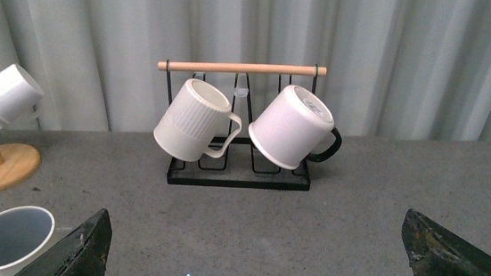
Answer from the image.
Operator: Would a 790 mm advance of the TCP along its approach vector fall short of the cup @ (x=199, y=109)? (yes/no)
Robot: no
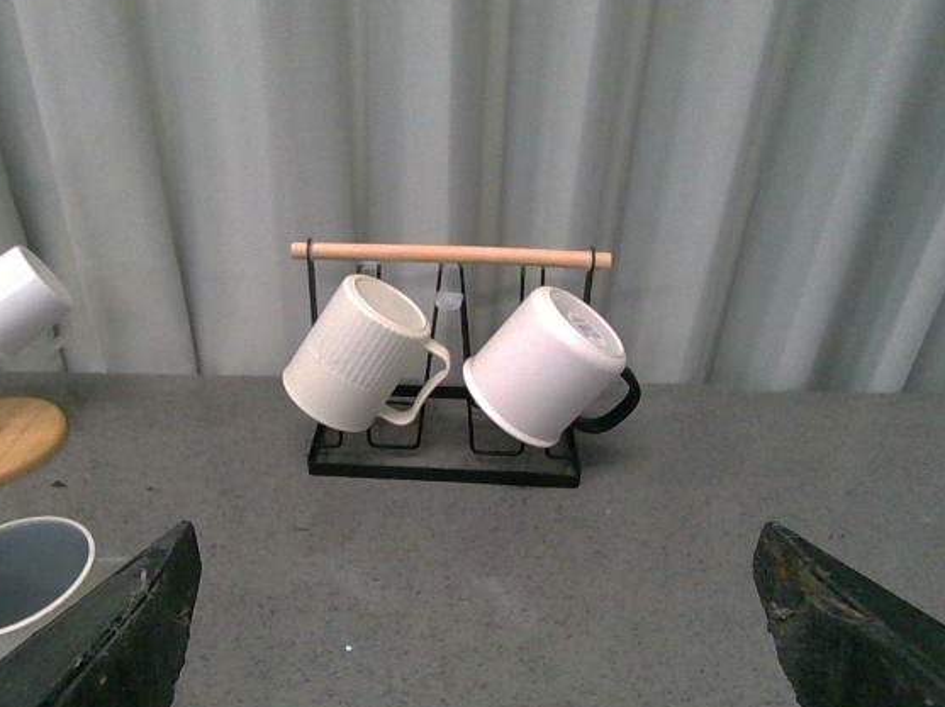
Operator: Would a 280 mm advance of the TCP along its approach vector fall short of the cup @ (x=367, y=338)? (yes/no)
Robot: yes
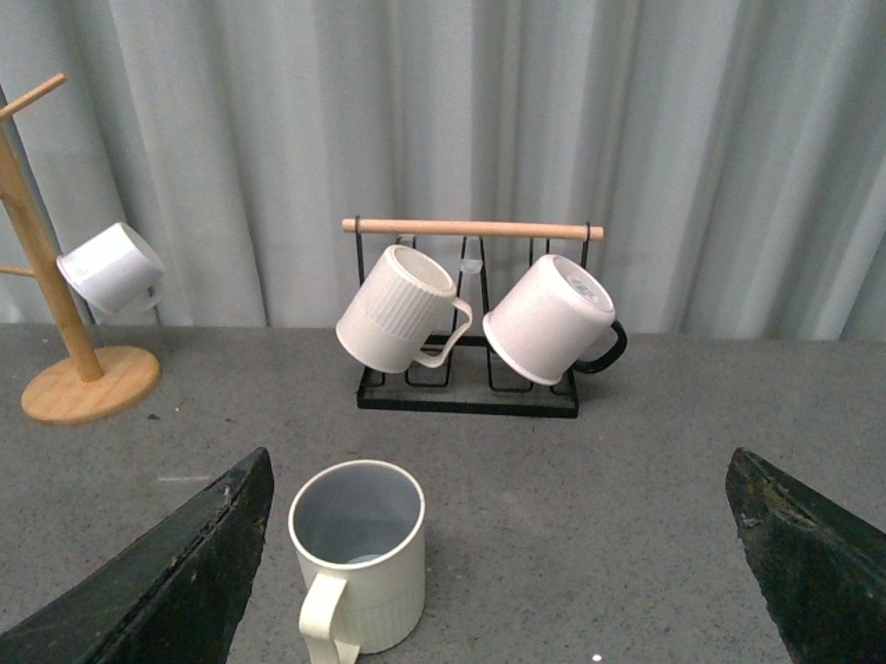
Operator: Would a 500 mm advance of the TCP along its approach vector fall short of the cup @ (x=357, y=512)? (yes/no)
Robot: no
